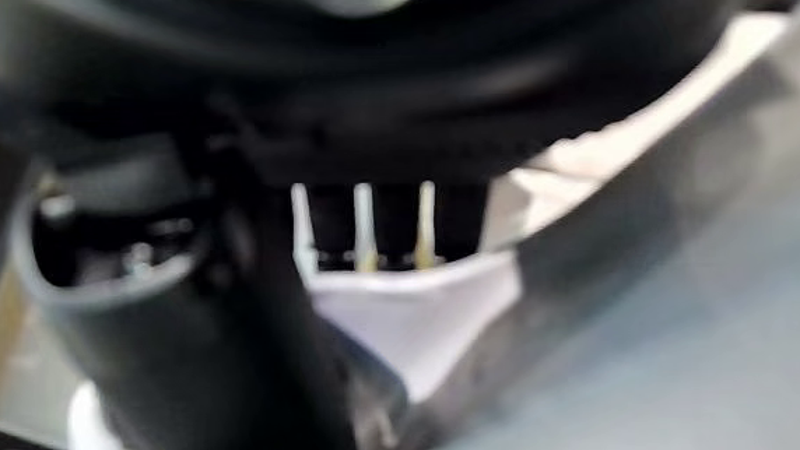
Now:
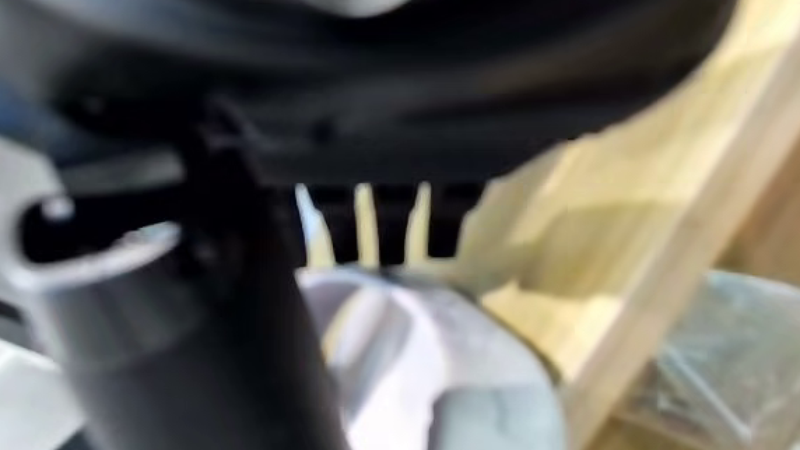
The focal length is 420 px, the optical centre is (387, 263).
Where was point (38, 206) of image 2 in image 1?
on the gripper
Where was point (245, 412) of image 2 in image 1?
on the gripper
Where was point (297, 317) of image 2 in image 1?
on the gripper
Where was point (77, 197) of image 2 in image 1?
on the gripper
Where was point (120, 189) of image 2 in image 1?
on the gripper
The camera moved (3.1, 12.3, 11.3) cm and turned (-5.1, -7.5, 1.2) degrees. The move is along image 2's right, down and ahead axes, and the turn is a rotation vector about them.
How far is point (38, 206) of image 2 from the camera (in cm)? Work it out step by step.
Same point in image 1: it moves with the camera, so can't triangulate
Estimated depth: about 5.0 cm
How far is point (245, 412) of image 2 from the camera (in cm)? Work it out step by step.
Same point in image 1: it moves with the camera, so can't triangulate
Estimated depth: about 5.9 cm
